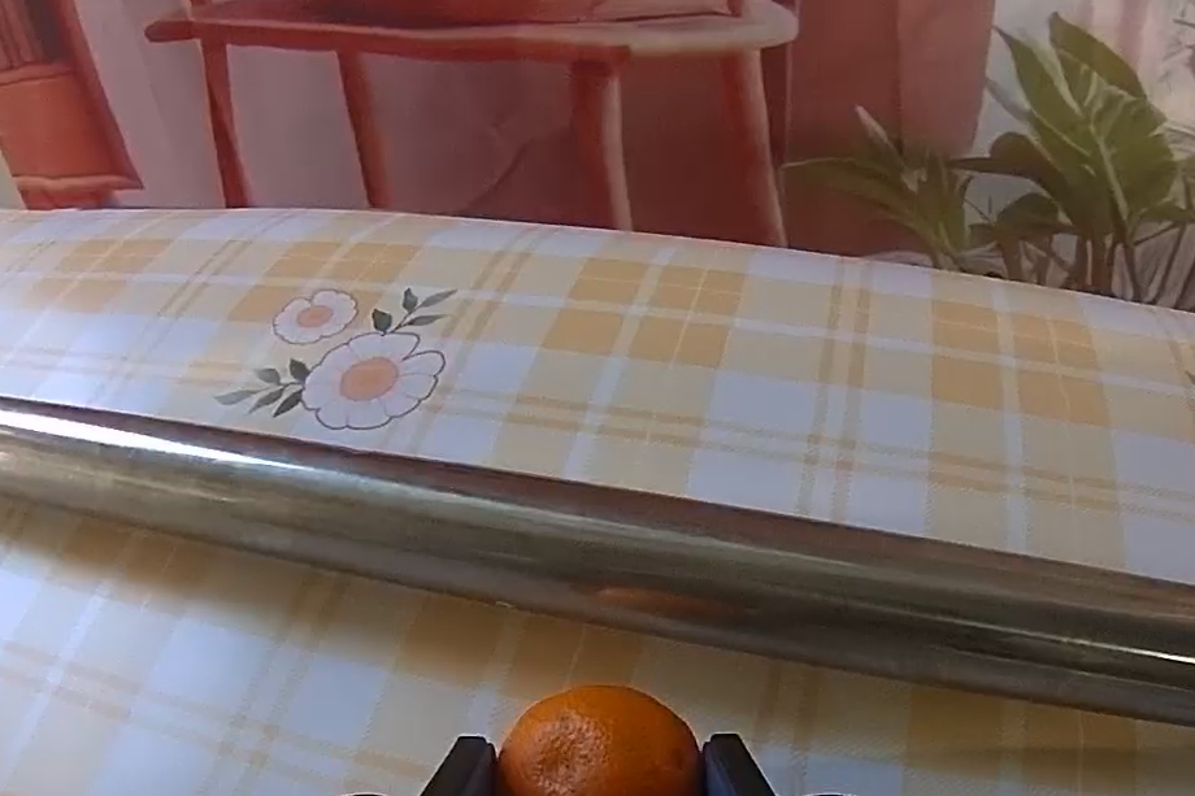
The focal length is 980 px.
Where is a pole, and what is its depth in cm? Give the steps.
Position in the image: (644, 561)
Endpoints: (658, 632), (681, 499)
Size in the image = sqrt((681 - 658)^2 + (632 - 499)^2) = 135 px
True size ≈ 2.6 cm
Distance from the camera = focal length * true size / size in the image = 980 * 2.6 / 135 = 18.9 cm
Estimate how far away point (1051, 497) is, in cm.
21.4
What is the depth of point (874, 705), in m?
0.183
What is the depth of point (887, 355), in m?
0.250
